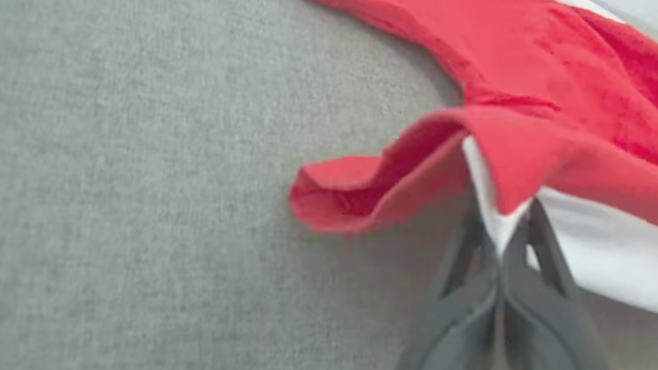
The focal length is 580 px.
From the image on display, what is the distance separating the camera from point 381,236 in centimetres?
20.9

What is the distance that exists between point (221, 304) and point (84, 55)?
9.3cm

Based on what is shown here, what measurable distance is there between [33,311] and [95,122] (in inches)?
2.36

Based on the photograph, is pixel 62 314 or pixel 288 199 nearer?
pixel 62 314

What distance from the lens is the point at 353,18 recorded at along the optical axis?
0.28 metres

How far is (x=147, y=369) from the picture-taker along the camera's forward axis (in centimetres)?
16.1

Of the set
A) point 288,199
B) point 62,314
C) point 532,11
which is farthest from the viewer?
point 532,11

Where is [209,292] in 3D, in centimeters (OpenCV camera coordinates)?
(-3.2, 3.1, 17.7)

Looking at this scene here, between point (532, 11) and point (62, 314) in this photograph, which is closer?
point (62, 314)

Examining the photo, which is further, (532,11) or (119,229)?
(532,11)

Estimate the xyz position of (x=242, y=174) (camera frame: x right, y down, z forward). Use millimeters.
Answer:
(-26, -3, 203)

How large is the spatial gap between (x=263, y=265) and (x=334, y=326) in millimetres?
29

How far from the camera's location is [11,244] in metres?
0.17

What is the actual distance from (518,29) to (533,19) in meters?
0.02

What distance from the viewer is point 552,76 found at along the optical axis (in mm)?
289

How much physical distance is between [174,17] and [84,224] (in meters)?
0.09

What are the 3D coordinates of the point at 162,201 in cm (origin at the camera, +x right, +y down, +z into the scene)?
(-4.7, 0.5, 18.7)

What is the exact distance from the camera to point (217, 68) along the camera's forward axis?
225 millimetres

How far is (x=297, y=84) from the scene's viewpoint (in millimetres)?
236

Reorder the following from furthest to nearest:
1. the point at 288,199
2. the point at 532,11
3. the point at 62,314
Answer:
the point at 532,11, the point at 288,199, the point at 62,314

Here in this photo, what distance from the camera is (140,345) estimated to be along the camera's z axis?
163 mm

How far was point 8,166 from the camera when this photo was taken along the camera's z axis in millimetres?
177

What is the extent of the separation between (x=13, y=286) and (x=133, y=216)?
33 millimetres
